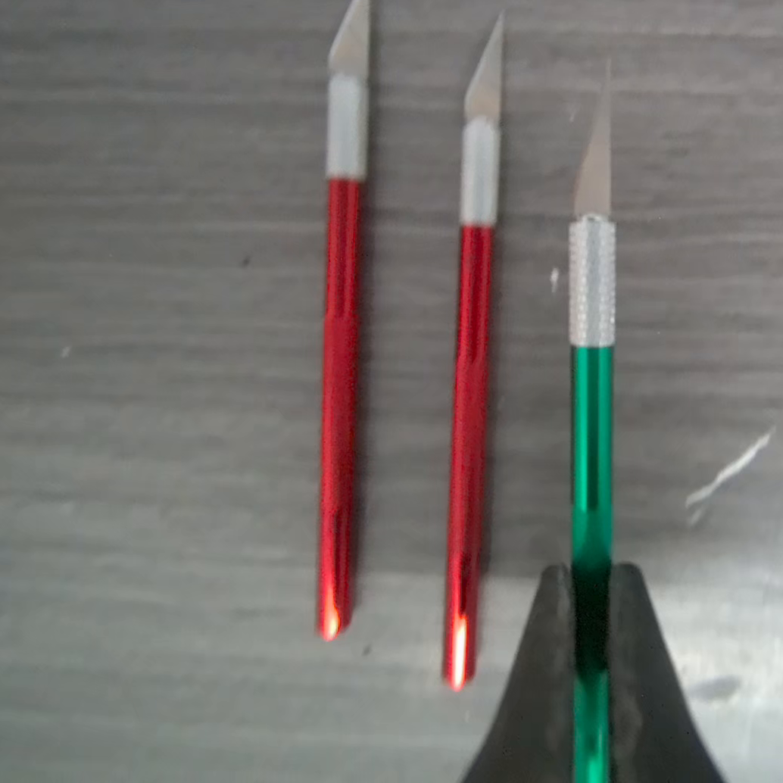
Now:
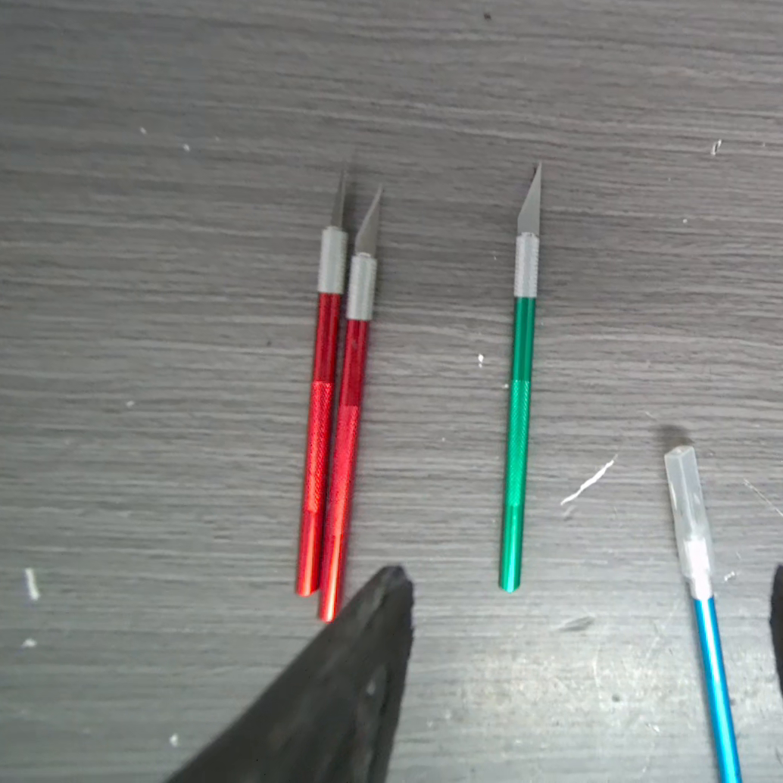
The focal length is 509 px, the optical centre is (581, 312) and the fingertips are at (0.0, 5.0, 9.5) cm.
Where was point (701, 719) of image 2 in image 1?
out of view
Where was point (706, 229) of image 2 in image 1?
out of view
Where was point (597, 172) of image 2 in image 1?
out of view
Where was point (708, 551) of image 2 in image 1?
out of view
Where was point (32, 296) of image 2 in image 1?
out of view
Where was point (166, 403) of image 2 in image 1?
[113, 351]
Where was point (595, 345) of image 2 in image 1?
[737, 251]
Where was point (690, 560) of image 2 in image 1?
out of view
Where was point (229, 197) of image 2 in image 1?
[181, 46]
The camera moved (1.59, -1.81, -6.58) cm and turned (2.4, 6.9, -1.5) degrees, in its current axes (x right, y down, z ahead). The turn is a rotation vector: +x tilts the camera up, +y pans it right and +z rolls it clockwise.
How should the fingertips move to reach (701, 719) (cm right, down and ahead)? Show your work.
In image 1: out of view, so can't triangulate
Depth ≈ 18.2 cm
Right of the camera ≈ 4.2 cm
Down from the camera ≈ 13.7 cm
Offset = (right, down, depth) - fingertips = (4.2, 13.7, 18.2) - (0.0, 5.0, 9.5) = (4.2, 8.7, 8.7) cm
Would the fingertips close on that exact spot? no
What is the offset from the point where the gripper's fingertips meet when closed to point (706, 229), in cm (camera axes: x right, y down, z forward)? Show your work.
In image 1: out of view, so can't triangulate
Depth ≈ 18.6 cm
Right of the camera ≈ 4.6 cm
Down from the camera ≈ -2.8 cm
Offset = (right, down, depth) - fingertips = (4.6, -2.8, 18.6) - (0.0, 5.0, 9.5) = (4.6, -7.8, 9.1) cm
Would the fingertips close on that exact spot? no
